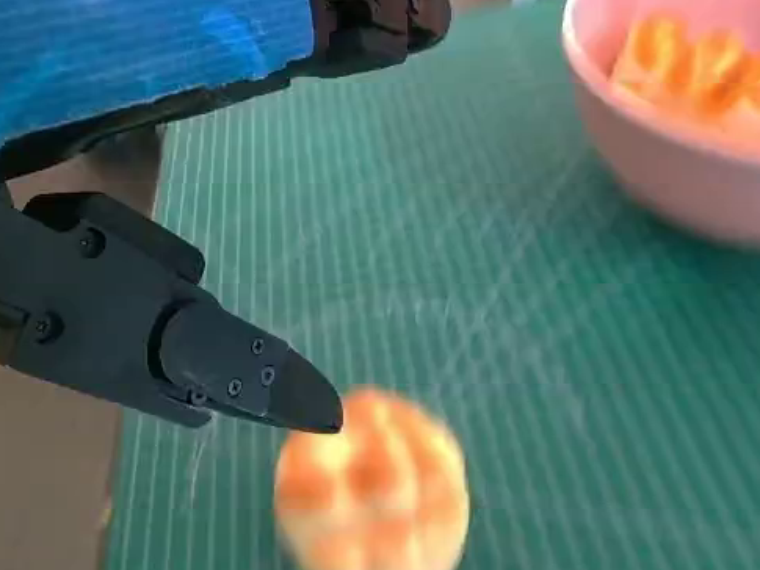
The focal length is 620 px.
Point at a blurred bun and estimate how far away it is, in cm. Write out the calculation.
Location: (373, 494)
Edges: (275, 498), (469, 498)
Apparent size = 469 - 275 = 194 px
Physical size: about 6.7 cm
Depth = focal length * physical size / apparent size = 620 * 6.7 / 194 = 21.4 cm
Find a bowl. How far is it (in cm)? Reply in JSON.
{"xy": [705, 177], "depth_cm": 23.4}
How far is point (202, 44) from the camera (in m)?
0.066
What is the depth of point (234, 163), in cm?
41.8
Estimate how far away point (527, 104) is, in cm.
40.4
